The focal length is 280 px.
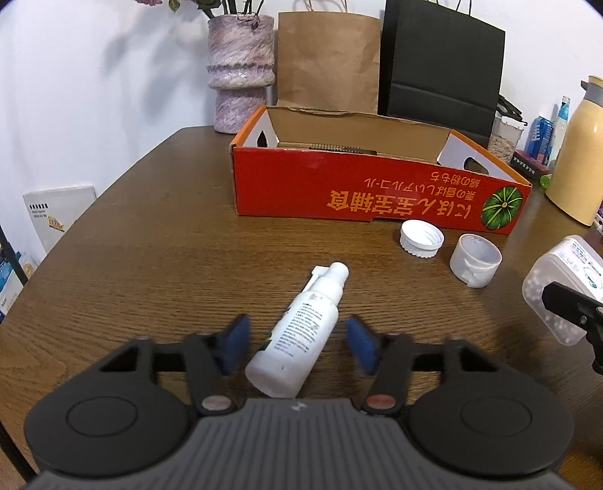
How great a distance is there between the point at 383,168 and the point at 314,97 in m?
0.355

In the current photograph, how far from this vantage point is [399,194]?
0.812 ft

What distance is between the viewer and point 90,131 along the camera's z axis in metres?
0.564

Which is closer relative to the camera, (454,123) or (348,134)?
(348,134)

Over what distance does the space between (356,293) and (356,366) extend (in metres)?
0.059

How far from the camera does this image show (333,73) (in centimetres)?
46.2

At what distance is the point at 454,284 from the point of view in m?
0.208

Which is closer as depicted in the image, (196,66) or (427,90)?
(427,90)

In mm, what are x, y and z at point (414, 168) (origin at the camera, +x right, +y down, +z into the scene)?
(102, -74, 228)

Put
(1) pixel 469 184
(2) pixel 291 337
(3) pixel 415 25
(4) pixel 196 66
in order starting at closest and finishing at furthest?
(2) pixel 291 337 → (1) pixel 469 184 → (3) pixel 415 25 → (4) pixel 196 66

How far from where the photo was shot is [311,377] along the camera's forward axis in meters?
0.145

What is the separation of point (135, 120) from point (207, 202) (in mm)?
506

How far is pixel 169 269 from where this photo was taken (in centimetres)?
20.3

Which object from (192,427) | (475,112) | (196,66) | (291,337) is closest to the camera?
(192,427)

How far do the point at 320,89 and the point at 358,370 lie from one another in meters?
0.509

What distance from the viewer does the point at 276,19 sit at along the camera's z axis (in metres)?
0.436

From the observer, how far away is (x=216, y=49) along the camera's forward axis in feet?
1.274

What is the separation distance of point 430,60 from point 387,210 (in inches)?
15.17

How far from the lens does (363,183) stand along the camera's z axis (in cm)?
24.1

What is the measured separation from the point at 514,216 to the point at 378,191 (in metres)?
0.183

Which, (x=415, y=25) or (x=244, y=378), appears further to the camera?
(x=415, y=25)

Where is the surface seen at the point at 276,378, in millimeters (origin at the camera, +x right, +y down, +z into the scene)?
(-11, 57, 117)

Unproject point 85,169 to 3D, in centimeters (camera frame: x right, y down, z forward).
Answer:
(-64.0, -24.4, 63.3)
